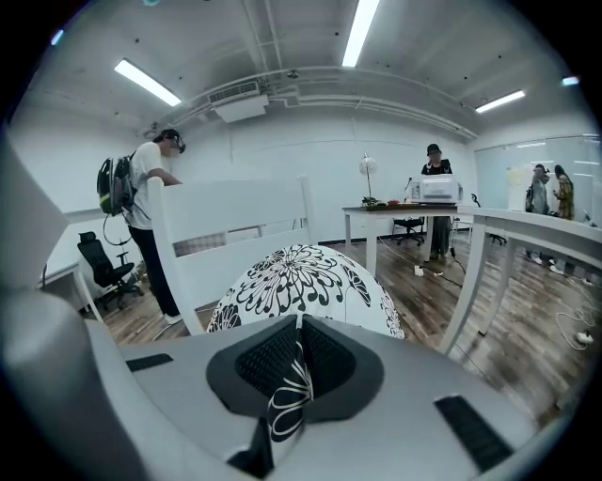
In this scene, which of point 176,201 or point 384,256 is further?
point 384,256

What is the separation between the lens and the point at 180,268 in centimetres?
19.3

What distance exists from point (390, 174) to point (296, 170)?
2.004 m

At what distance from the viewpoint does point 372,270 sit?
85.9 centimetres

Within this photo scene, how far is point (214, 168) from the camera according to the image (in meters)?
2.536

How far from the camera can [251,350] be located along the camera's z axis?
7.8 centimetres

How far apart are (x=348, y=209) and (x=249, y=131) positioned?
2715 mm

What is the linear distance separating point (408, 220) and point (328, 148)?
6.817 feet

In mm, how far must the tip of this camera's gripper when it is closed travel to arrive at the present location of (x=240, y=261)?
192

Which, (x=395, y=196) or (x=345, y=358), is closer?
(x=345, y=358)

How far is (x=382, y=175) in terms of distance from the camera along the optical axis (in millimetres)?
2573

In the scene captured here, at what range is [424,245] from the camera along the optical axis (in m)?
2.106

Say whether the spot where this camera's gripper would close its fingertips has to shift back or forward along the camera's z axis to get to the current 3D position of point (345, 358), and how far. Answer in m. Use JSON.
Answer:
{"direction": "back", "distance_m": 0.028}

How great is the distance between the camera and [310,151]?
8.187 feet

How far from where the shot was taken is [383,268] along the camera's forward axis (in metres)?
1.576

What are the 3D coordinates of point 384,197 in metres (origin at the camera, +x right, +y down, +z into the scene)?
(1.763, -0.975, 2.690)

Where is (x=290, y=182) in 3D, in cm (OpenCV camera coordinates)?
(-2.7, -14.7, 32.5)

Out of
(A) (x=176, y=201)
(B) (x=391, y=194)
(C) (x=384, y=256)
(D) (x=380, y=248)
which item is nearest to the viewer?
(A) (x=176, y=201)

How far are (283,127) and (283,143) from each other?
35.8 cm

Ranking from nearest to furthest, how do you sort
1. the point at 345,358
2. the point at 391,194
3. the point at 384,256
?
the point at 345,358 < the point at 384,256 < the point at 391,194

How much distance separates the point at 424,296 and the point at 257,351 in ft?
4.750

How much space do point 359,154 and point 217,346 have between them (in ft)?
10.851

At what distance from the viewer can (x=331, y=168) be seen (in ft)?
8.458

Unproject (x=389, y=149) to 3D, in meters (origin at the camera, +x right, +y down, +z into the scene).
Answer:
(1.902, -2.020, 2.425)

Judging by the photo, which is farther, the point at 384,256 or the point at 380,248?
the point at 380,248

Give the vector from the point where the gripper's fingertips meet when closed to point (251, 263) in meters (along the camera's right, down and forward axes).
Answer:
(-0.094, -0.012, 0.170)

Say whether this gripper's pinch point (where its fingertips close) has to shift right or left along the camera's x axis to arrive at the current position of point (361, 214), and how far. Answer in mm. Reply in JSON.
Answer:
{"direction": "right", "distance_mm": 424}
